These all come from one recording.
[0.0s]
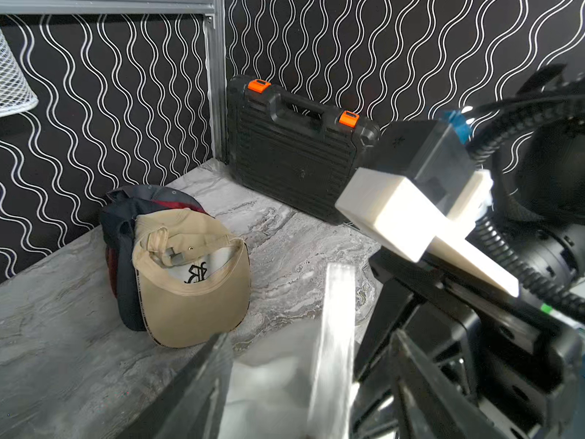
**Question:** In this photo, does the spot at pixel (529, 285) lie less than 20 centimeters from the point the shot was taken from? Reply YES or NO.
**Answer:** YES

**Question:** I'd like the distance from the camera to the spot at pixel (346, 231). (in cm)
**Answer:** about 69.1 centimeters

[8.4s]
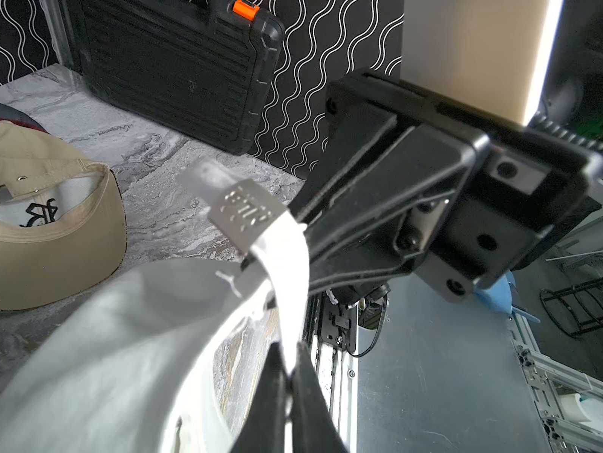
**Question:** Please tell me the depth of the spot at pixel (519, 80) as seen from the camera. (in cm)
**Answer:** about 8.7 centimeters

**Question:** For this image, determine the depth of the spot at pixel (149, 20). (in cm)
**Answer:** about 40.6 centimeters

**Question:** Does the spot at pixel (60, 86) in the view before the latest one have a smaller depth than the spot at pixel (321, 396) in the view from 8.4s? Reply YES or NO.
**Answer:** NO

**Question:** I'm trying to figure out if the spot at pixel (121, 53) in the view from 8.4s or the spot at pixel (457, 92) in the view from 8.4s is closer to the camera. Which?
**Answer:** the spot at pixel (457, 92) in the view from 8.4s

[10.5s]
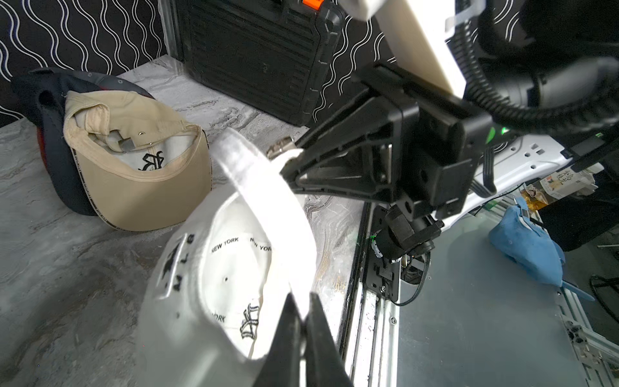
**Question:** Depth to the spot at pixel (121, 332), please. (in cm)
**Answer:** about 29.0 centimeters

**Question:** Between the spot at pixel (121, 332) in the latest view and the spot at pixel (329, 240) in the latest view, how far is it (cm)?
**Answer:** about 35.1 centimeters

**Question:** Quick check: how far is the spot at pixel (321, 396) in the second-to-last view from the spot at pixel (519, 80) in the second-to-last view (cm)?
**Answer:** about 11.3 centimeters

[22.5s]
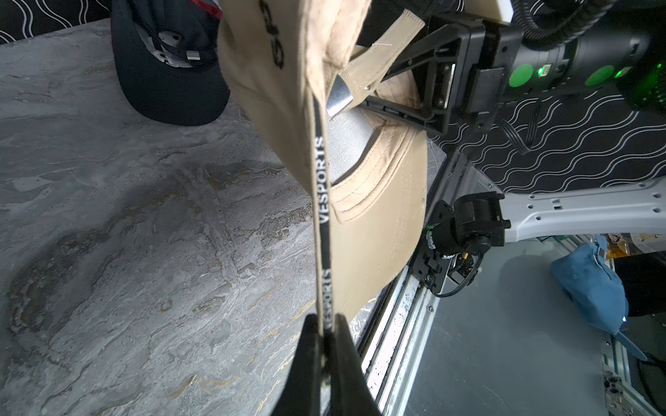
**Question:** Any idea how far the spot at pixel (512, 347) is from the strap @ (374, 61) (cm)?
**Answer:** about 57.6 centimeters

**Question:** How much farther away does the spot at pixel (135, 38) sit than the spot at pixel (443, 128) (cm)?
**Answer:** about 14.2 centimeters

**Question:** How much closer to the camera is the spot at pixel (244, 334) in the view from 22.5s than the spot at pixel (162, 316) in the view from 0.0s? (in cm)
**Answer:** 9.7 centimeters

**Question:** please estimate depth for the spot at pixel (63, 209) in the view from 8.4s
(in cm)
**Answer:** about 34.1 centimeters

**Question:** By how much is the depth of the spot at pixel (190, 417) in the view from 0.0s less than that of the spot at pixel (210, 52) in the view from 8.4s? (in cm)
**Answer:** 36.4 centimeters

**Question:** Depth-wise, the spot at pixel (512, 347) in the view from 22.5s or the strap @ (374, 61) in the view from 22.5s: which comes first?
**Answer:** the strap @ (374, 61) in the view from 22.5s

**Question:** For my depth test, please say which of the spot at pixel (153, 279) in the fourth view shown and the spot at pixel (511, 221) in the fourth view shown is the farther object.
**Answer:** the spot at pixel (511, 221) in the fourth view shown

